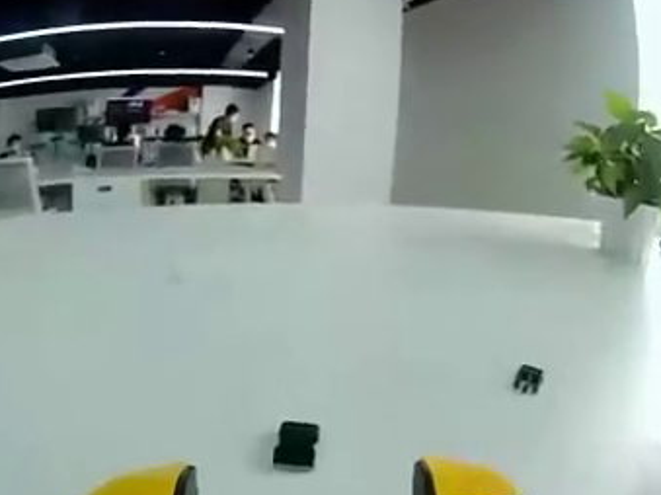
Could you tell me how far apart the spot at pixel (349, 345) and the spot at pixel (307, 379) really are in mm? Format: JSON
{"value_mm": 56}

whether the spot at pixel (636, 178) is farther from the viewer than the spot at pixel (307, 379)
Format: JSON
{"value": true}

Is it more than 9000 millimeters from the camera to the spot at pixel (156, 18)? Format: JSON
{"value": false}

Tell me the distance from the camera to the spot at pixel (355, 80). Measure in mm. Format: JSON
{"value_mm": 2471}

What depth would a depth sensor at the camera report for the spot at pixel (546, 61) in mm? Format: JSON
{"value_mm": 1964}

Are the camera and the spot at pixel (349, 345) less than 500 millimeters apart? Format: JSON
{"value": true}

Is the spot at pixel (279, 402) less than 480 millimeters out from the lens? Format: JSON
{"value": true}

